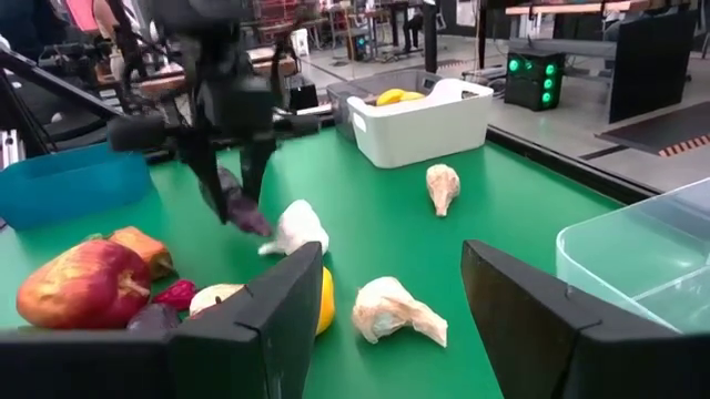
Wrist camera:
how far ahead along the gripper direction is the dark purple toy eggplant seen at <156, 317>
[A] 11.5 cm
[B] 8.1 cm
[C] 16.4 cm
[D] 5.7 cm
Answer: [A] 11.5 cm
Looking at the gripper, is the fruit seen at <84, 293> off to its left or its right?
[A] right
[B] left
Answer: [B] left
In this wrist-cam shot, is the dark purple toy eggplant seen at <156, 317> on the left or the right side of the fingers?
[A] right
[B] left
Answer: [B] left
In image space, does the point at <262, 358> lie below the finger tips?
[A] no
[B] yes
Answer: [B] yes
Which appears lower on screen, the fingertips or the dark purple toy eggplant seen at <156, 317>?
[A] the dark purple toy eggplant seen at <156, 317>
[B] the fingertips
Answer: [A] the dark purple toy eggplant seen at <156, 317>
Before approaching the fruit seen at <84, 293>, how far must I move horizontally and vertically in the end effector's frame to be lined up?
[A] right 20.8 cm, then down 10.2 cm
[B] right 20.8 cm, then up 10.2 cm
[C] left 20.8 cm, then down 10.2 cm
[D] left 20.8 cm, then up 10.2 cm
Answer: [C] left 20.8 cm, then down 10.2 cm
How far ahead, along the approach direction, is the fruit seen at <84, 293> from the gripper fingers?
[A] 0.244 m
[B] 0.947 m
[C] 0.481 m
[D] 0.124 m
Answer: [D] 0.124 m
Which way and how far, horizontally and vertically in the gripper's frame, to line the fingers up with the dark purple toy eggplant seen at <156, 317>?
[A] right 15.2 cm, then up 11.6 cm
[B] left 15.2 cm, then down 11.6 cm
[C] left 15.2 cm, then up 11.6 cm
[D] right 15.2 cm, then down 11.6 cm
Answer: [B] left 15.2 cm, then down 11.6 cm
